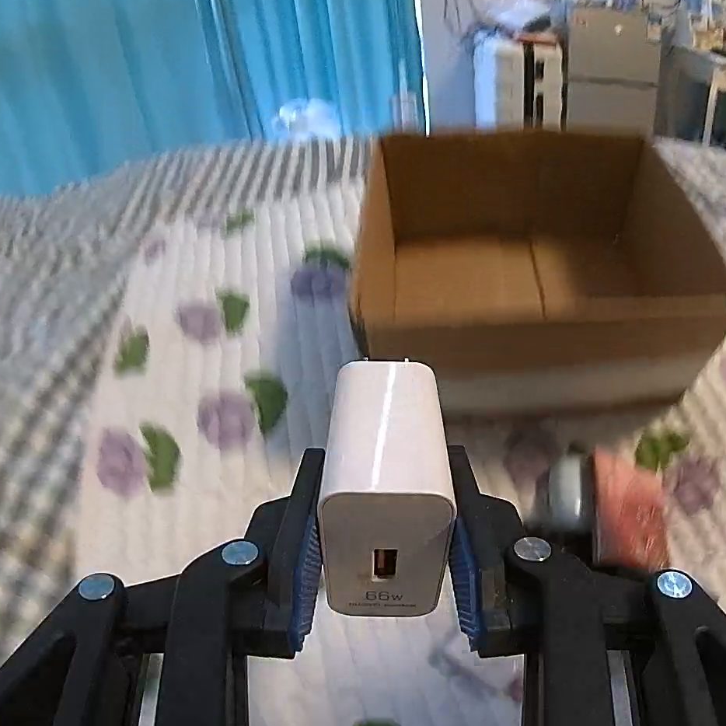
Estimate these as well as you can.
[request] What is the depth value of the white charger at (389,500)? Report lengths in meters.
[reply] Estimated at 0.085 meters.
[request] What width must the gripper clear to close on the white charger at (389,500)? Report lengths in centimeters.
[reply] My estimate is 2.5 centimeters.
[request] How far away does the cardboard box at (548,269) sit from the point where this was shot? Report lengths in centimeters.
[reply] I'd say 37.3 centimeters.
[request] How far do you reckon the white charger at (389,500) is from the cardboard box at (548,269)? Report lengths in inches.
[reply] Best guess: 13.0 inches.
